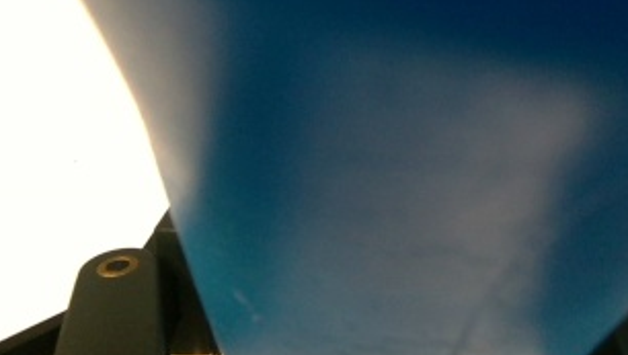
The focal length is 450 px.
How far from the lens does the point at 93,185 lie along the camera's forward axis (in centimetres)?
19.0

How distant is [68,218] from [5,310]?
3.9 centimetres

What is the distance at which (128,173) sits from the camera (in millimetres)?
194

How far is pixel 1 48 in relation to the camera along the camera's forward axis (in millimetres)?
246

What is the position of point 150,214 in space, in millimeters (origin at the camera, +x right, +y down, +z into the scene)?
(-66, 15, 181)

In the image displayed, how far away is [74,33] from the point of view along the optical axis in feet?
0.833

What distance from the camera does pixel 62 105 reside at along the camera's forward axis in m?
0.219

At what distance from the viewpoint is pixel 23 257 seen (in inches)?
6.67

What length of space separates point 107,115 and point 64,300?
0.304ft

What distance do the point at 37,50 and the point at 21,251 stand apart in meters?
0.132

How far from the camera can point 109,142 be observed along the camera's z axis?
20.4 cm

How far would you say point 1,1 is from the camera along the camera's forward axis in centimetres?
27.5

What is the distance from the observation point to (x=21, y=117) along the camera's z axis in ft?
0.700

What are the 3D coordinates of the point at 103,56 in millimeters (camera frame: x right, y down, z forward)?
(-116, -67, 242)

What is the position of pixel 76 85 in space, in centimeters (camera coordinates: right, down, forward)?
(-12.3, -4.8, 22.8)
